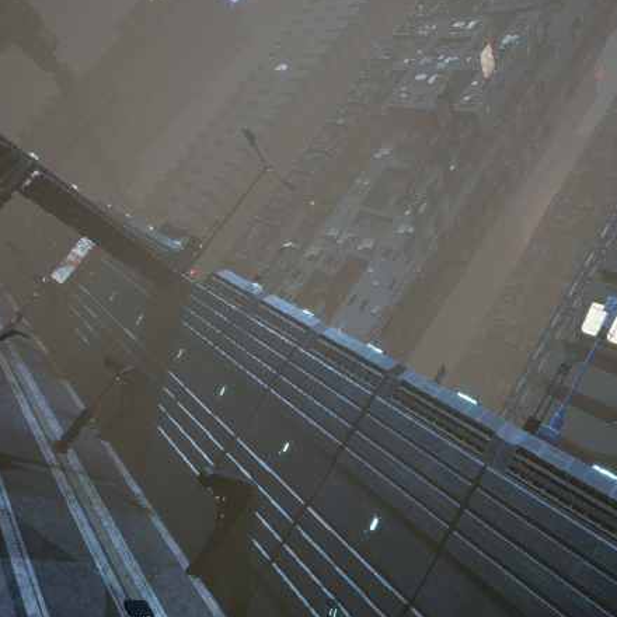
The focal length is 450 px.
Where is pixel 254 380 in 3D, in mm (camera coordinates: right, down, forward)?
(-3135, 4161, 26857)

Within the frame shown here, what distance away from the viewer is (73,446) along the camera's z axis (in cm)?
2713

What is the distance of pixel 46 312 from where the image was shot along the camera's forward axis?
140ft

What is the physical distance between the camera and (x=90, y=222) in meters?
29.9

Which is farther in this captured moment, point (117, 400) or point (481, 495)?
point (117, 400)

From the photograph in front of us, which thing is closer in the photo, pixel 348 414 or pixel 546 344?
pixel 348 414

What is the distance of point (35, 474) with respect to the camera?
22036 mm

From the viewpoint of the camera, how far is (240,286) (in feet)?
106

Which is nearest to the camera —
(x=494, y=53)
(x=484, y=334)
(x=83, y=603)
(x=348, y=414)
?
(x=83, y=603)

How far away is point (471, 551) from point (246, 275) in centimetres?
3874

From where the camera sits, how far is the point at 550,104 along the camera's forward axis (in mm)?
50676

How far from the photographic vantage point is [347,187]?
53.0 m

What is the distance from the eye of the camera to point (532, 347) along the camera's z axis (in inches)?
2222

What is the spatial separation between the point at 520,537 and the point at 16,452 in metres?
22.8

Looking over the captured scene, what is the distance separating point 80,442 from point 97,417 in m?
4.95

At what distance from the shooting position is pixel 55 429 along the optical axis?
90.6 feet

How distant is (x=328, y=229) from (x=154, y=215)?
3575 centimetres

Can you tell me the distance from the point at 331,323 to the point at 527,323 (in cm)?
3112

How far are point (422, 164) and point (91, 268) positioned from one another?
34.6 meters

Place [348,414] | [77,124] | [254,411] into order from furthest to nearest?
1. [77,124]
2. [254,411]
3. [348,414]

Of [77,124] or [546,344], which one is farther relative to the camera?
[77,124]

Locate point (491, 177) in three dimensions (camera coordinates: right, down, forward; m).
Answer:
(21.12, -15.21, 50.09)

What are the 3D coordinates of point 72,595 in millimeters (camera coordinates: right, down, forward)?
(-8233, 9965, 16662)
